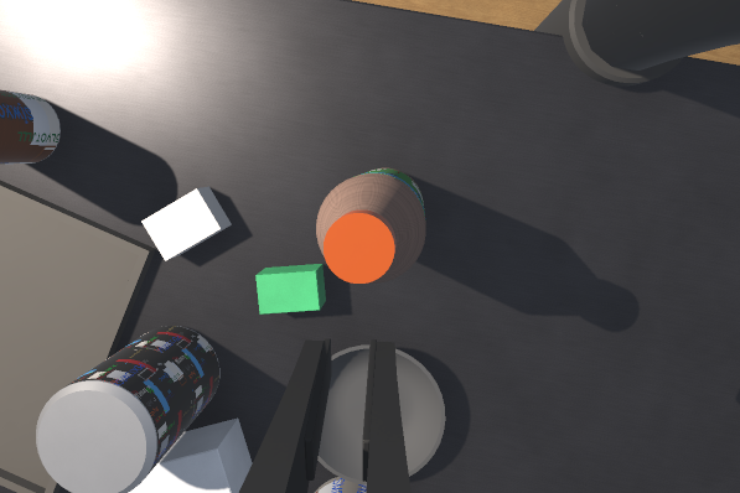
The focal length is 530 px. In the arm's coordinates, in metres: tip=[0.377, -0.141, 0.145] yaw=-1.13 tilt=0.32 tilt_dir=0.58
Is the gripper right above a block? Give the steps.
Block: at (290, 289)
Where the gripper would land: (379, 268)
Error right in the image ≈ -0.074 m
Error up in the image ≈ -0.046 m
Image right, in the arm's axes = (cos(yaw), sin(yaw)) = (cos(-1.13), sin(-1.13)) = (0.427, -0.904)
Image up, in the arm's axes = (-sin(yaw), cos(yaw)) = (0.904, 0.427)
Move = error right × image right + error up × image up = -0.074 × (0.427, -0.904) + (-0.046) × (0.904, 0.427) = (-0.073, 0.047) m
Goal = tip + move = (0.377, -0.141) + (-0.073, 0.047) = (0.304, -0.094) m
Length of the move = √((-0.073)² + 0.047²) = 0.087 m
Lined up (within 0.02 m)? 0.087 ≥ 0.02, so no
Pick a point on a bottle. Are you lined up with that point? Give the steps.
Bottle: at (366, 232)
Where the gripper would land: (379, 268)
Error right in the image ≈ -0.005 m
Error up in the image ≈ 0.021 m
Image right, in the arm's axes = (cos(yaw), sin(yaw)) = (cos(-1.13), sin(-1.13)) = (0.427, -0.904)
Image up, in the arm's axes = (-sin(yaw), cos(yaw)) = (0.904, 0.427)
Move = error right × image right + error up × image up = -0.005 × (0.427, -0.904) + 0.021 × (0.904, 0.427) = (0.017, 0.013) m
Goal = tip + move = (0.377, -0.141) + (0.017, 0.013) = (0.394, -0.128) m
Length of the move = √(0.017² + 0.013²) = 0.021 m
Lined up (within 0.02 m)? 0.021 ≥ 0.02, so no
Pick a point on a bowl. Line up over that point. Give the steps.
Bowl: at (350, 413)
Where the gripper would land: (379, 268)
Error right in the image ≈ -0.031 m
Error up in the image ≈ -0.149 m
Image right, in the arm's axes = (cos(yaw), sin(yaw)) = (cos(-1.13), sin(-1.13)) = (0.427, -0.904)
Image up, in the arm's axes = (-sin(yaw), cos(yaw)) = (0.904, 0.427)
Move = error right × image right + error up × image up = -0.031 × (0.427, -0.904) + (-0.149) × (0.904, 0.427) = (-0.148, -0.036) m
Goal = tip + move = (0.377, -0.141) + (-0.148, -0.036) = (0.229, -0.177) m
Length of the move = √((-0.148)² + (-0.036)²) = 0.152 m
Lined up already (within 0.02 m)? 0.152 ≥ 0.02, so no
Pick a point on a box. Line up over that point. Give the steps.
Box: at (202, 462)
Where the gripper would land: (379, 268)
Error right in the image ≈ -0.131 m
Error up in the image ≈ -0.170 m
Image right, in the arm's axes = (cos(yaw), sin(yaw)) = (cos(-1.13), sin(-1.13)) = (0.427, -0.904)
Image up, in the arm's axes = (-sin(yaw), cos(yaw)) = (0.904, 0.427)
Move = error right × image right + error up × image up = -0.131 × (0.427, -0.904) + (-0.170) × (0.904, 0.427) = (-0.210, 0.046) m
Goal = tip + move = (0.377, -0.141) + (-0.210, 0.046) = (0.167, -0.095) m
Length of the move = √((-0.210)² + 0.046²) = 0.215 m
Lined up already (within 0.02 m)? 0.215 ≥ 0.02, so no
